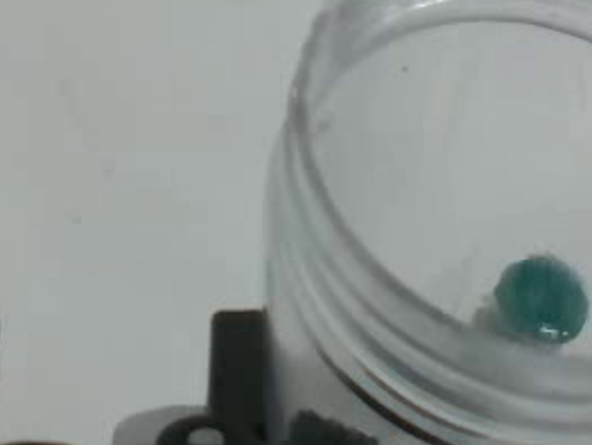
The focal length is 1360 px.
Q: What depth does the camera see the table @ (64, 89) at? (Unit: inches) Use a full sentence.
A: The table @ (64, 89) sits 24.2 in from the camera.
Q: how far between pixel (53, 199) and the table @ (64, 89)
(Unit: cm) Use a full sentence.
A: A string stretched from pixel (53, 199) to the table @ (64, 89) would measure 6.1 cm.
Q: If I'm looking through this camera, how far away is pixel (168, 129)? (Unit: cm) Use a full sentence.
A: The distance from the camera to pixel (168, 129) is 61.5 cm.
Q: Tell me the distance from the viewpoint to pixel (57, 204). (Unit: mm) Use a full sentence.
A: Pixel (57, 204) has a depth from the camera of 582 mm.
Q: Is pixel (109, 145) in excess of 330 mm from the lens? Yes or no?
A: yes
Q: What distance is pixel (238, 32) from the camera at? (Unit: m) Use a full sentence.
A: Seen from the camera, pixel (238, 32) lies at a depth of 0.655 m.
